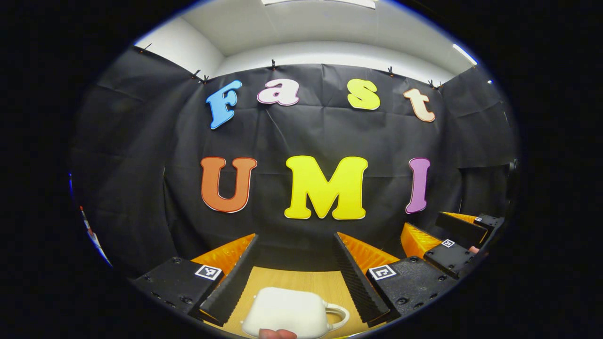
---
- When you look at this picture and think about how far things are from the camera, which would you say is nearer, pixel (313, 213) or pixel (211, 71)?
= pixel (313, 213)
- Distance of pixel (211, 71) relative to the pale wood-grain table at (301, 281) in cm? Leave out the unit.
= 156.5
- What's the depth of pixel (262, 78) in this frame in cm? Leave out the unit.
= 66.4
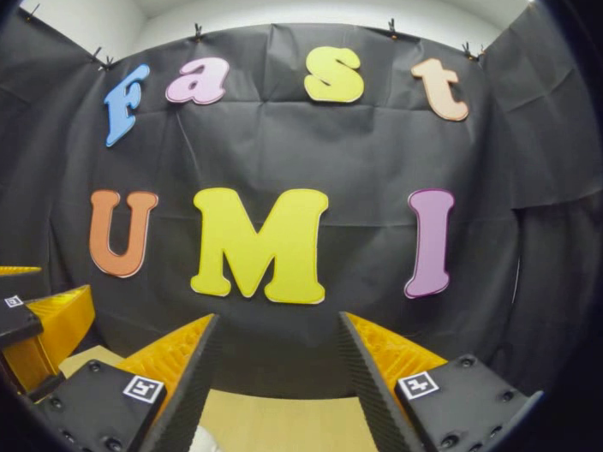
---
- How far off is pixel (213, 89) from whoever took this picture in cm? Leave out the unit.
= 78.3
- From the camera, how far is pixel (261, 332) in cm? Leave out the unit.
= 71.9
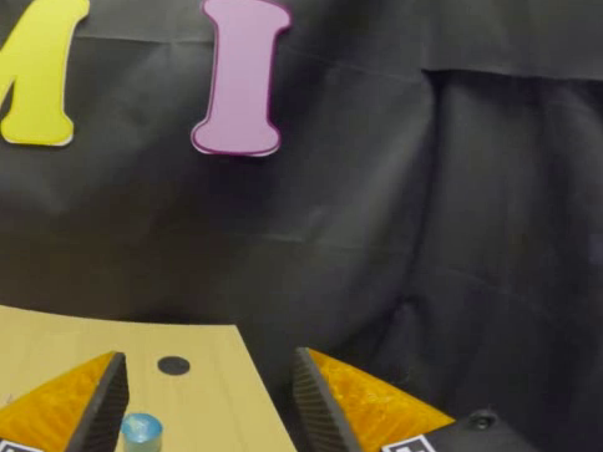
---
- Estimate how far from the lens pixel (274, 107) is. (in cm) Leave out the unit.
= 75.4
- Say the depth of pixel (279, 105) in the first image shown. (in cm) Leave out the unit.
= 62.7
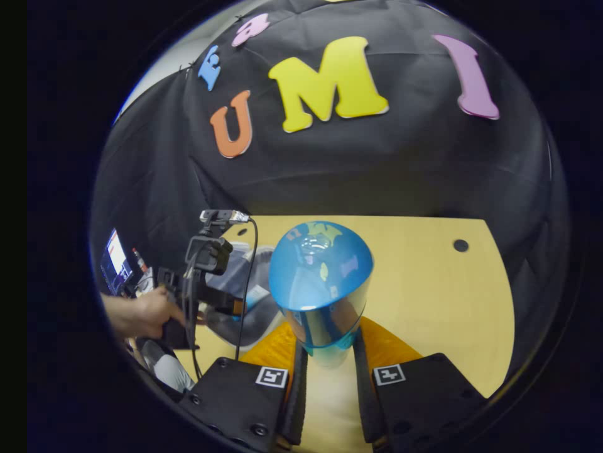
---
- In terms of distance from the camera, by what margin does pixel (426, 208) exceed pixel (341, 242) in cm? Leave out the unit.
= 54.8
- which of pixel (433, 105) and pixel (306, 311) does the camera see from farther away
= pixel (433, 105)
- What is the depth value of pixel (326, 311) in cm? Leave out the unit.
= 6.1
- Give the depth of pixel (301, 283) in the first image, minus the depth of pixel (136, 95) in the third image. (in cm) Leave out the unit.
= -20.4
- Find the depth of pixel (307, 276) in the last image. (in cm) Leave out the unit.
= 6.5
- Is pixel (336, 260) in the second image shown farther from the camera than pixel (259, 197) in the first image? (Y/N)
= Y.
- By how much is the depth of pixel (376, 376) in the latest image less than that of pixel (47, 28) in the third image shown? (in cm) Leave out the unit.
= 51.2
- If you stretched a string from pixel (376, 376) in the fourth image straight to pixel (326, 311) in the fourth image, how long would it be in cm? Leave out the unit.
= 4.3
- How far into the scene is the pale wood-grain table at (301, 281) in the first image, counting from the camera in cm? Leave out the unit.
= 46.8
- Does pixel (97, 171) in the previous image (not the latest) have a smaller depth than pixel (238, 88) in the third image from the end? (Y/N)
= Y.
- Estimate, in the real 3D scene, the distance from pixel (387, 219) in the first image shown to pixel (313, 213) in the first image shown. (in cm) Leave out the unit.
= 33.3
